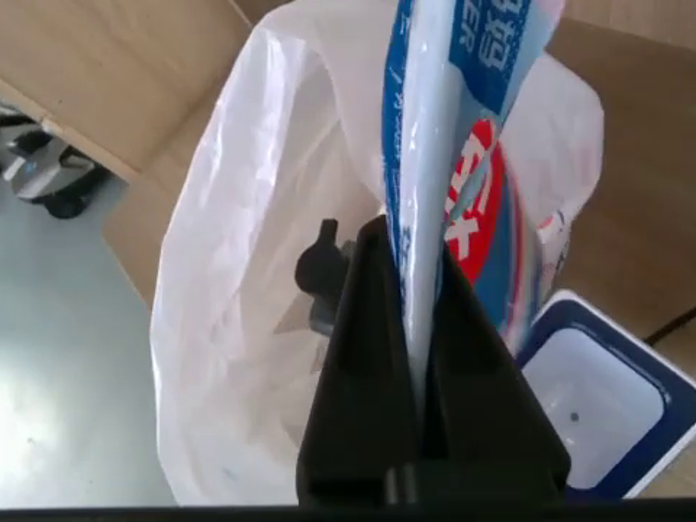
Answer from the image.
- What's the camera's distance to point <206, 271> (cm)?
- 26.9 cm
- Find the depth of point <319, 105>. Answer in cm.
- 27.8 cm
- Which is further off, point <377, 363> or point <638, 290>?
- point <638, 290>
